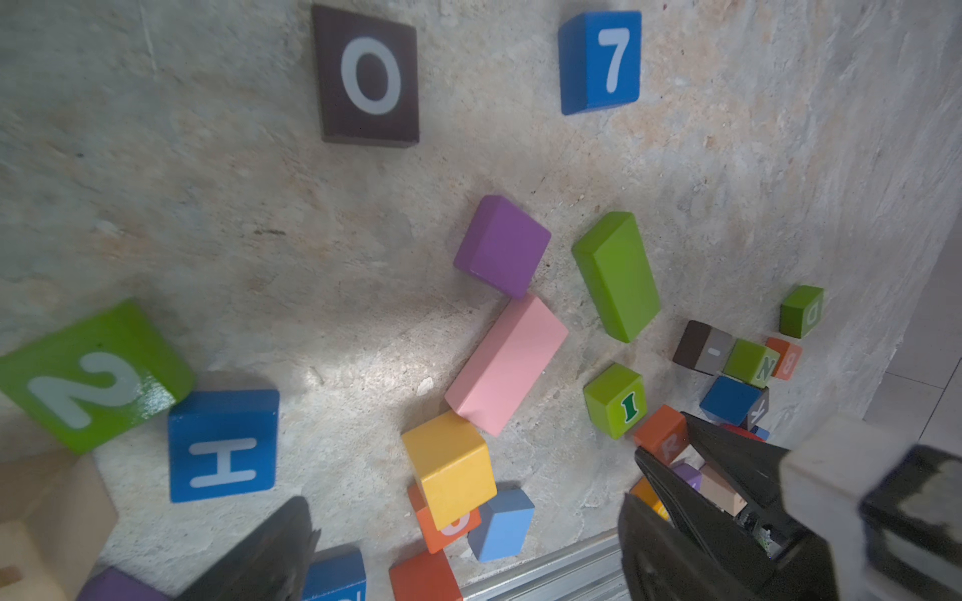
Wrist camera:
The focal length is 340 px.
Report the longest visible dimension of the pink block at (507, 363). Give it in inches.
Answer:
It's 2.3 inches long.
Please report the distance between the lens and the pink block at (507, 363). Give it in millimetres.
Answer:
Roughly 148 millimetres from the viewpoint.
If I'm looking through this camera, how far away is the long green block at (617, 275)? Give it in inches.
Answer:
Its depth is about 6.4 inches.
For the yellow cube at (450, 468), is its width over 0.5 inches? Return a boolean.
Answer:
True
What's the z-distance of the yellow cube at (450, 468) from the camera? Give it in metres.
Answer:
Roughly 0.132 metres.
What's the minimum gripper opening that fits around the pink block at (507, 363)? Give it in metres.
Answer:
About 0.032 metres, judging by the image.
